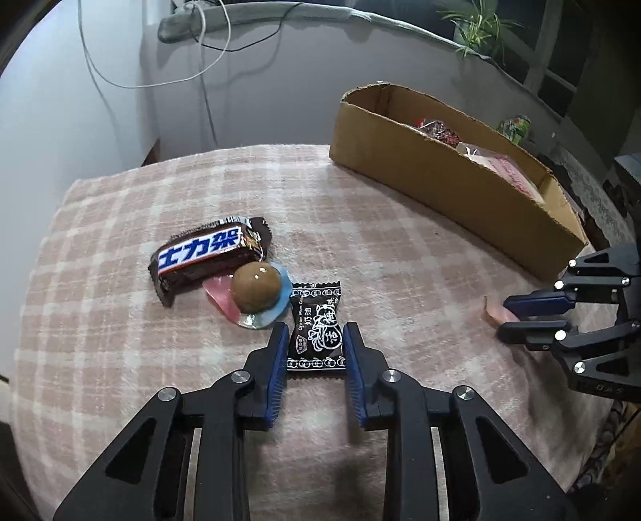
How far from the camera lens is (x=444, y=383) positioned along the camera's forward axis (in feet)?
0.367

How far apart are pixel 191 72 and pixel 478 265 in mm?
639

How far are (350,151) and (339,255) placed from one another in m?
0.099

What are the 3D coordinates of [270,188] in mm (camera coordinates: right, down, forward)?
(-35, -61, 182)

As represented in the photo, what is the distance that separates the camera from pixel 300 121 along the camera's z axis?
558mm

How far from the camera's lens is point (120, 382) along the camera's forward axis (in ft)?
0.297

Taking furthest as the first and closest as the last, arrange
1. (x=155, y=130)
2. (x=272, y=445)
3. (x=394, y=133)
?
(x=155, y=130), (x=394, y=133), (x=272, y=445)

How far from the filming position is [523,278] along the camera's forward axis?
0.164 m

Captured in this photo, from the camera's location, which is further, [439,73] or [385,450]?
[439,73]

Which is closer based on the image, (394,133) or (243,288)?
(243,288)

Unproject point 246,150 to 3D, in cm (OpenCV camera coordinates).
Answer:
(-6.6, -11.1, 21.0)

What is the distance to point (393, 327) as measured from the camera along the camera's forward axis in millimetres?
130

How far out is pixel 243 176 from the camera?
0.615 feet

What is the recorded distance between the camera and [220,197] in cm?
17.2

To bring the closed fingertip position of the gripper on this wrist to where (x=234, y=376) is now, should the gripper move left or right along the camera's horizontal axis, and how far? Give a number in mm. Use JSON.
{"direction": "left", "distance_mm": 28}

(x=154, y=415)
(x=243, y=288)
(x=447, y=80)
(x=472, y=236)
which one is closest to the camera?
(x=154, y=415)

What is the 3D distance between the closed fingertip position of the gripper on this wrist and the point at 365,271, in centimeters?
4.7

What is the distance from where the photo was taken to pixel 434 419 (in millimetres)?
63

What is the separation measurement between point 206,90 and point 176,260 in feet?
1.786

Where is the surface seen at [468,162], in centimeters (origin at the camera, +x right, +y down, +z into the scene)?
(10.6, -7.2, 13.6)

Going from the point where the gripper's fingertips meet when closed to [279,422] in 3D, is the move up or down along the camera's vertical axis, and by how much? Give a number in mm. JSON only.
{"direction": "down", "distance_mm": 37}

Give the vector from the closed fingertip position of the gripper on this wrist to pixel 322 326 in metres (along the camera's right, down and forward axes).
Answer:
(0.004, -0.006, -0.013)

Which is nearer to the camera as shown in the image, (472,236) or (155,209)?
(155,209)

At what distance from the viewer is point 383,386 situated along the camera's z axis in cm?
7.3

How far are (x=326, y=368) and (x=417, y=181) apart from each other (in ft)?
0.510

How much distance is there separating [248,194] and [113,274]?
11.7 cm

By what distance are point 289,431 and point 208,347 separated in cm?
5.8
